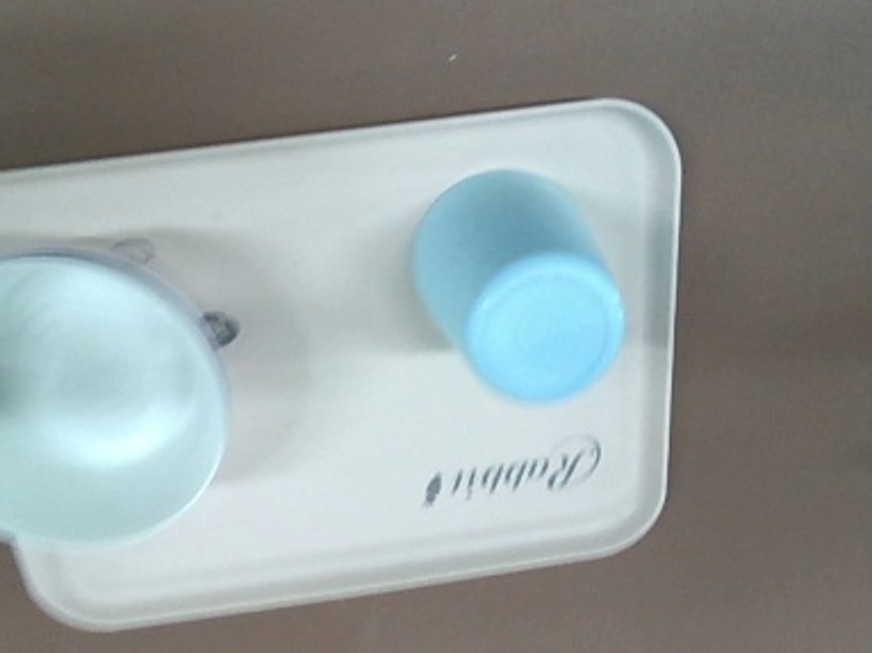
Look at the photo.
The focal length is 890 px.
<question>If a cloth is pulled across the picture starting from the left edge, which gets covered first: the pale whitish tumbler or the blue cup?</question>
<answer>The pale whitish tumbler.</answer>
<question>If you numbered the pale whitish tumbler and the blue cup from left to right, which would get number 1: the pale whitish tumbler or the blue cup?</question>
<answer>The pale whitish tumbler.</answer>
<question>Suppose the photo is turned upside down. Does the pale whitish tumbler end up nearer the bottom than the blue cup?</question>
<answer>No.</answer>
